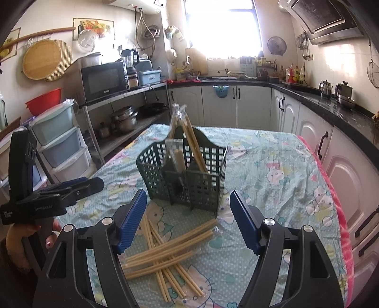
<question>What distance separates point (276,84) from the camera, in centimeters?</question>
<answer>Approx. 111.1 centimeters</answer>
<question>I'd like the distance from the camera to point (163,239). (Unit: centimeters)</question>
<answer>Approx. 24.3 centimeters</answer>
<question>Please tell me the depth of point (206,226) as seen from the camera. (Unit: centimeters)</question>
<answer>Approx. 25.5 centimeters</answer>
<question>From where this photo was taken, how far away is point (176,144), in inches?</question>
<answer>Approx. 7.4 inches</answer>
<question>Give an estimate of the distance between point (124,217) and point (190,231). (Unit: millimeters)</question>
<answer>Approx. 204 millimeters</answer>
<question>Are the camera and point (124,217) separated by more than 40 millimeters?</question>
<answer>Yes</answer>
